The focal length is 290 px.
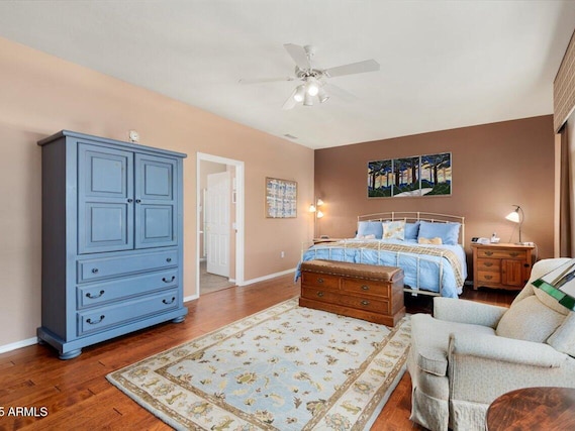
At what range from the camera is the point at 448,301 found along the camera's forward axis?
7.58ft

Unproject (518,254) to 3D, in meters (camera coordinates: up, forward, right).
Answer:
(-0.61, 4.42, 3.59)

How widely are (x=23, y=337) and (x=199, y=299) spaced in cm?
195

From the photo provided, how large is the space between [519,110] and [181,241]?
527 centimetres

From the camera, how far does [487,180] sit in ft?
16.7

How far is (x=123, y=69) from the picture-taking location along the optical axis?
3.34 meters

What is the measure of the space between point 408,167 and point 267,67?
3.86m

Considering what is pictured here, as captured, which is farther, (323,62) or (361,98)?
(361,98)

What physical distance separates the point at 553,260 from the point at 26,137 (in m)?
4.61

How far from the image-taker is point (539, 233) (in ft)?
15.4

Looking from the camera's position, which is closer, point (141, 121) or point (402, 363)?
point (402, 363)

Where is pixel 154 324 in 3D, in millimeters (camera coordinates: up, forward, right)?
(-1215, 3340, -1480)

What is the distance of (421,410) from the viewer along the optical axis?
1.67 metres

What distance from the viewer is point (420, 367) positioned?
1.65 meters

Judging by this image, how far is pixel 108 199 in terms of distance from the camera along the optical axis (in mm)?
2968

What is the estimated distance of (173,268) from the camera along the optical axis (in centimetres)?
353

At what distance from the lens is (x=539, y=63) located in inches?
116

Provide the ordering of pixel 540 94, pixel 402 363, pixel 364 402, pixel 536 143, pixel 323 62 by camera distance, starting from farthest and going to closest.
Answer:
pixel 536 143 → pixel 540 94 → pixel 323 62 → pixel 402 363 → pixel 364 402

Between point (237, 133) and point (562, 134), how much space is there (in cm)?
455

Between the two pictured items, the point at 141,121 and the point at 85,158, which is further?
the point at 141,121

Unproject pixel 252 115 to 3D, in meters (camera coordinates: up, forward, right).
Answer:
(1.62, 4.78, -0.56)

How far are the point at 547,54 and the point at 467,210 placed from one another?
119 inches

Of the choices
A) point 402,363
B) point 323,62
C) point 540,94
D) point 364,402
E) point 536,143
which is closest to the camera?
point 364,402
